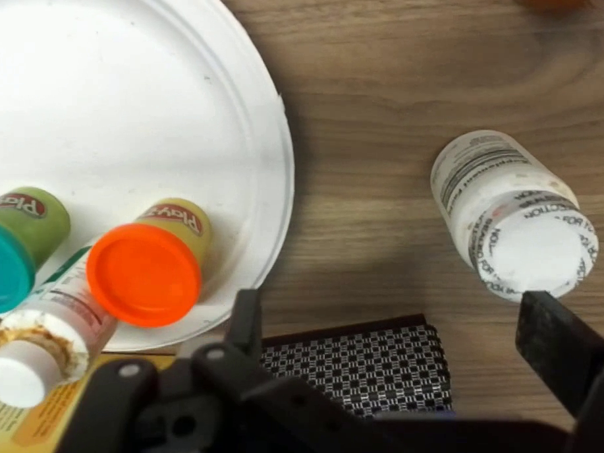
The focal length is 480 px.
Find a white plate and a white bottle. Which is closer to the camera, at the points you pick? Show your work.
White plate: pixel (101, 101), depth ≈ 23.3 cm
White bottle: pixel (522, 231), depth ≈ 16.1 cm
Depths: 16.1 < 23.3
Answer: white bottle
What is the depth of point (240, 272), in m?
0.253
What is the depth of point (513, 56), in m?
0.214
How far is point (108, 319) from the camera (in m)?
0.226
